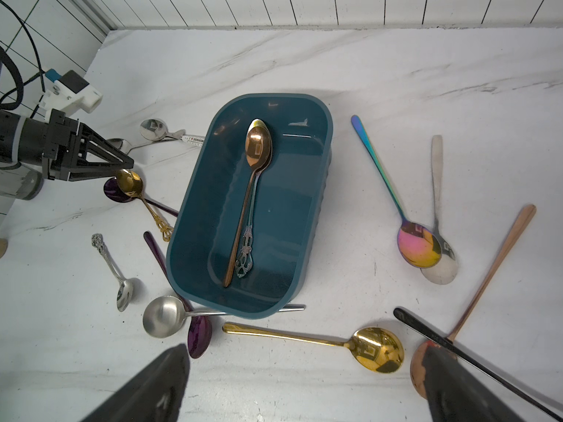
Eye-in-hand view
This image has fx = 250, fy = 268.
**Sweeping your gaze from the left side of the picture, which of the long gold spoon at pixel (x=378, y=349) or the black spoon at pixel (x=496, y=374) would you notice earlier?
(a) the black spoon
(b) the long gold spoon**
(b)

**To wedge a folded napkin into the gap between the ornate-handled spoon at pixel (x=245, y=256) and the black spoon at pixel (x=496, y=374), which side of the ornate-handled spoon at pixel (x=245, y=256) should it go against, from the camera's view: left or right?
(a) left
(b) right**
(b)

**If the copper spoon at pixel (x=257, y=149) started tipping sideways toward the long gold spoon at pixel (x=378, y=349), which side of the copper spoon at pixel (x=257, y=149), left or right as the camera sees it, would need a brace?
(a) right
(b) left**
(a)

**Would it be accurate to say the black spoon at pixel (x=496, y=374) is farther from the camera than the copper spoon at pixel (x=257, y=149)?
(a) yes
(b) no**
(b)

**In pixel coordinates with the origin at the top-left and y increasing downward, which has the larger y value: the long gold spoon at pixel (x=378, y=349) or the copper spoon at pixel (x=257, y=149)?
(a) the long gold spoon
(b) the copper spoon**
(a)

